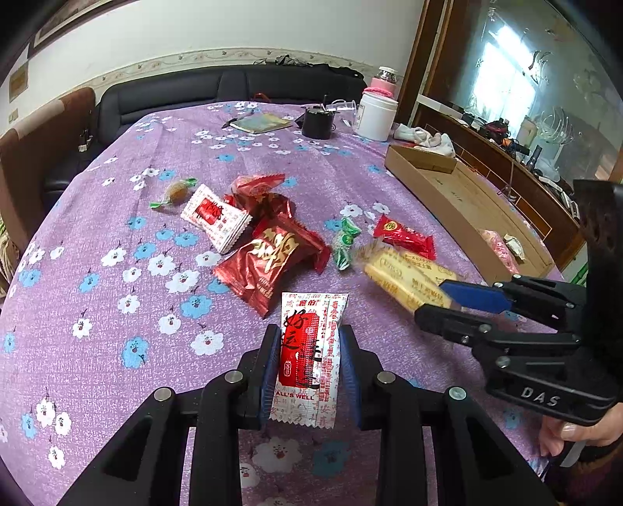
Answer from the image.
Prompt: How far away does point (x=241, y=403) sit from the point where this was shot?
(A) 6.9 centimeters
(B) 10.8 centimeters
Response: A

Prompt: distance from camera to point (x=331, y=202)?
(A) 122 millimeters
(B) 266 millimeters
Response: B

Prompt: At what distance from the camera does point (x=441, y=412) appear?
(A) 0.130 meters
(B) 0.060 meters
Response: B

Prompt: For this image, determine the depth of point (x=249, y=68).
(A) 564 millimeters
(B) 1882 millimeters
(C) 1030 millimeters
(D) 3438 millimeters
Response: C

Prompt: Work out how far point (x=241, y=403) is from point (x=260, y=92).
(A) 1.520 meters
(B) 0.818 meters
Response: A

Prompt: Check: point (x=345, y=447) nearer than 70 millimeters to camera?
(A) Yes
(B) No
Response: B

